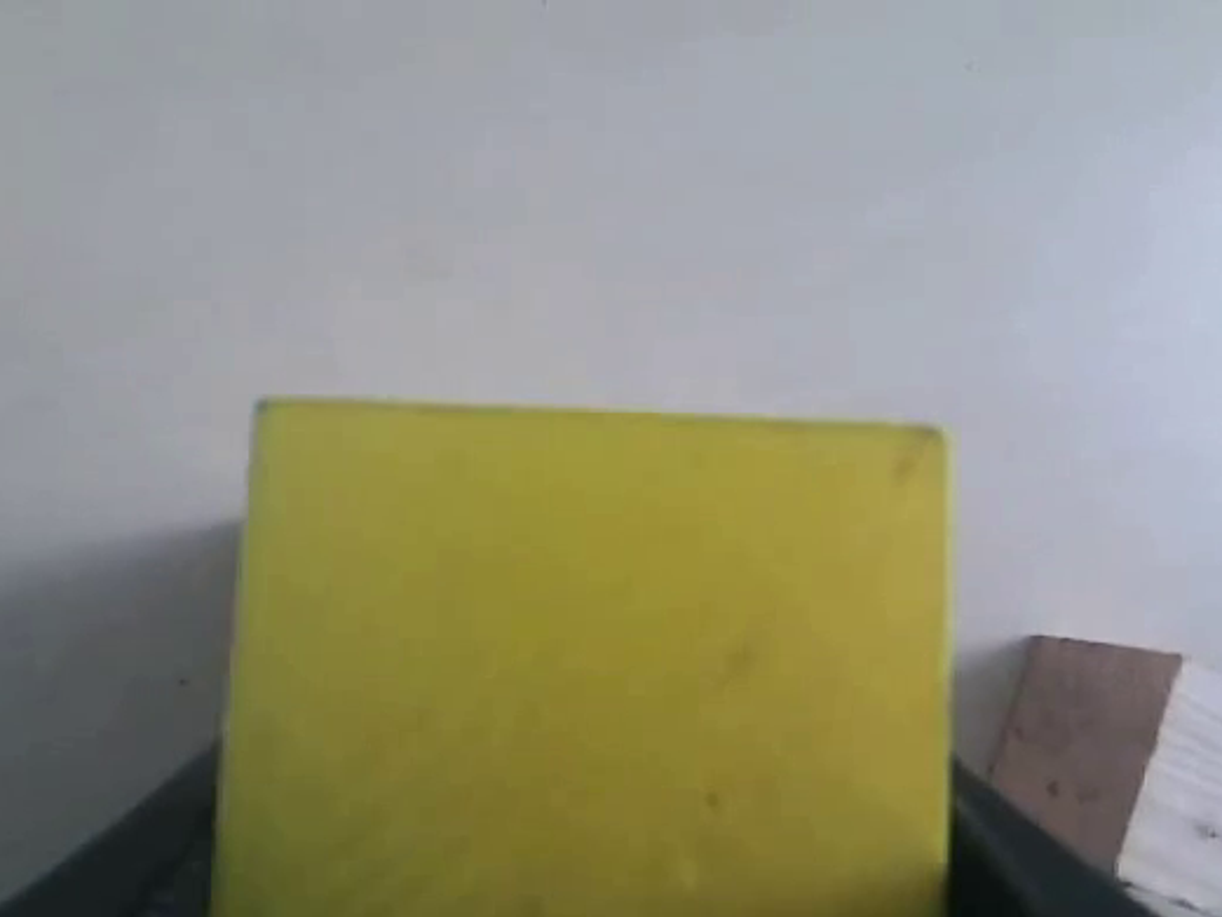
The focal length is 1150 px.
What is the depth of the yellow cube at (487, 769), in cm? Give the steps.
Actual span ≈ 5.3 cm
Edge pixels: (221, 760), (948, 787)
Span in the image = sqrt((948 - 221)^2 + (787 - 760)^2) = 728 px
Distance from the camera = focal length * actual span / span in the image = 1150 * 5.3 / 728 = 8.4 cm
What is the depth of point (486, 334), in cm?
25.7
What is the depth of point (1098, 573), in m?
0.291
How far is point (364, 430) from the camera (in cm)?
8.6
